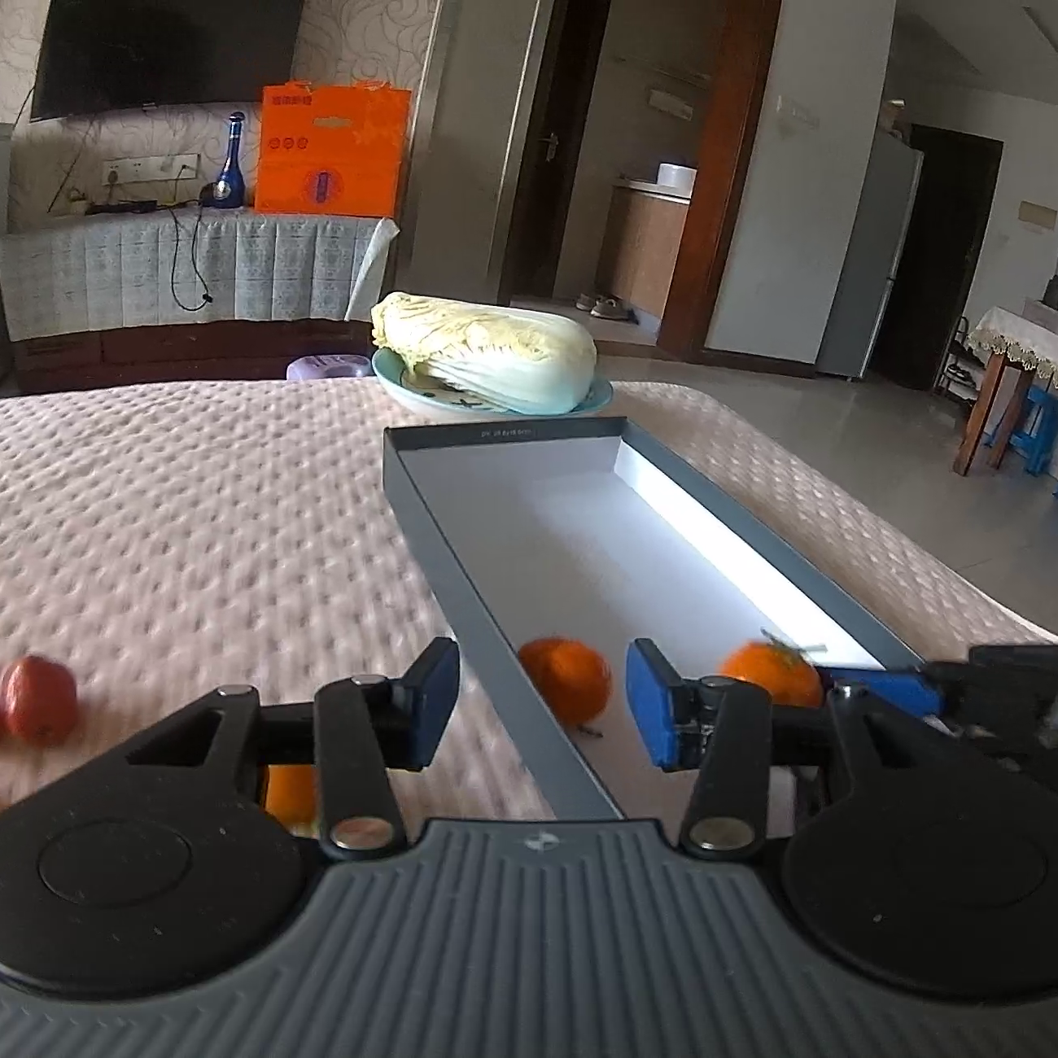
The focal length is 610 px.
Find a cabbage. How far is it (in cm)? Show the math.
Location: (485, 355)
Opposite edges: (476, 396), (489, 306)
Apparent size = √((489 - 476)² + (396 - 306)²) = 91 px
Real size ≈ 7.6 cm
Depth = focal length × real size / apparent size = 610 × 7.6 / 91 = 50.9 cm
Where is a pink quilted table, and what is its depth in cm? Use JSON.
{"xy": [139, 505], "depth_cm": 30.4}
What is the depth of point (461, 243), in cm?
203.8
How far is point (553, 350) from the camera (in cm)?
46.2
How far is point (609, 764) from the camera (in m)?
0.220
